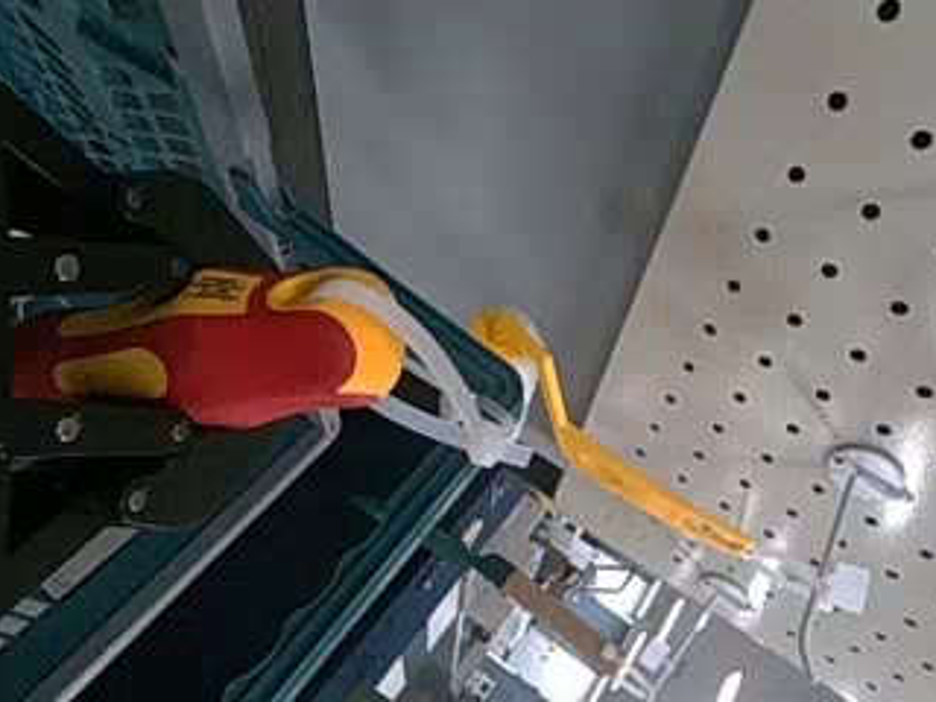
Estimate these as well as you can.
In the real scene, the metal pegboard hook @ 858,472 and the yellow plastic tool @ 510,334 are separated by 175 millimetres, point to point.
